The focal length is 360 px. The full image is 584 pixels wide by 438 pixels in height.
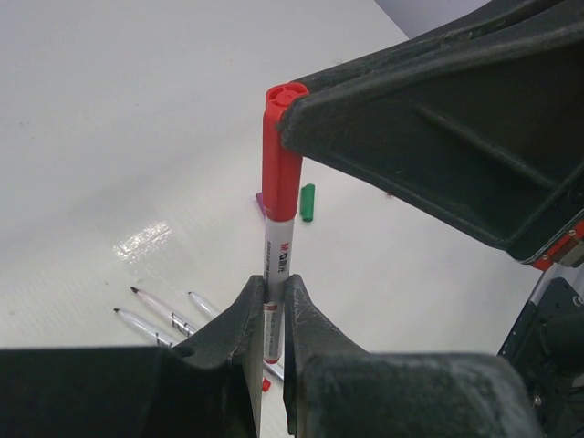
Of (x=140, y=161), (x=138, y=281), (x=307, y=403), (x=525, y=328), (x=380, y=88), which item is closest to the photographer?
(x=307, y=403)

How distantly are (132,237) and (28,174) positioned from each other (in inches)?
3.80

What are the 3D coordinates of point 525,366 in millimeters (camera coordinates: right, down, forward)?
(251, 159, 386)

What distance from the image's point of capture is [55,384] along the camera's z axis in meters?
0.032

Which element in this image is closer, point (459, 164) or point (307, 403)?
point (307, 403)

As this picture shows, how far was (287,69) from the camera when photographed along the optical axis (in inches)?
17.85

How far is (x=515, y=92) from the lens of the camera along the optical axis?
0.301 ft

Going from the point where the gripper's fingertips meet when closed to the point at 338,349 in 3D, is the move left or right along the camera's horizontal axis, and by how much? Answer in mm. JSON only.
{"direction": "right", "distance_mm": 17}

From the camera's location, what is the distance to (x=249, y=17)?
468 mm

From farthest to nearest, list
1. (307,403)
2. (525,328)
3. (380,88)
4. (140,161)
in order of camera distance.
(525,328) → (140,161) → (380,88) → (307,403)

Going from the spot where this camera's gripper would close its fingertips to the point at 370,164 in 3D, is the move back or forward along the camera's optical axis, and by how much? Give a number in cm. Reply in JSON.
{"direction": "back", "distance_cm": 4.9}

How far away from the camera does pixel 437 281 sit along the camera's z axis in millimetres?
402

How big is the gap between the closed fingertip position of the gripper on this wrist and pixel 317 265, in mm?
207

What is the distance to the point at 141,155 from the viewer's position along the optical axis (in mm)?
330

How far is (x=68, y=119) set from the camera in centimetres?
31.8

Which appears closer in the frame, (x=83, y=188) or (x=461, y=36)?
(x=461, y=36)

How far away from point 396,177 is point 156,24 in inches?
16.38

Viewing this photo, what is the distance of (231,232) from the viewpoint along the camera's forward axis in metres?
0.332

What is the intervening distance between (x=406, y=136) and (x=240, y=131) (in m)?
0.312

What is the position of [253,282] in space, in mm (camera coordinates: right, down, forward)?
(-16, 22, 130)

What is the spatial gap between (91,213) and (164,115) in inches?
4.94

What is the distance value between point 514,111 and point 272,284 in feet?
0.305

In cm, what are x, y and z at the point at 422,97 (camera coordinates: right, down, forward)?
(3.2, -3.2, 9.1)

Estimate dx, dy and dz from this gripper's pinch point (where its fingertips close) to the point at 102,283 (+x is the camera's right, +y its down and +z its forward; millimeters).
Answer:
(-143, 23, 126)

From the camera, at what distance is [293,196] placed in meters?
0.113

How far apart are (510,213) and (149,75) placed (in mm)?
376

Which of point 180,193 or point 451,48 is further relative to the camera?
point 180,193
